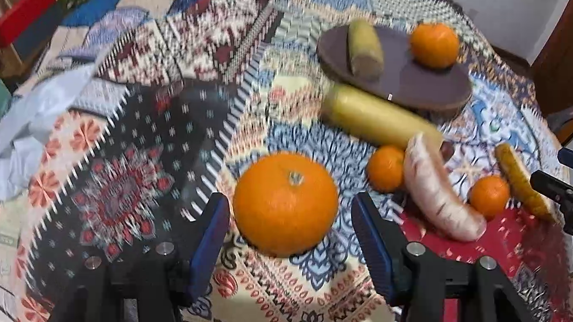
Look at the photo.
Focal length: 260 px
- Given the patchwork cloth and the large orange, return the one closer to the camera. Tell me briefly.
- The large orange, it seems.
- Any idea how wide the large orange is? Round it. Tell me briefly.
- Around 6 centimeters, I'd say.
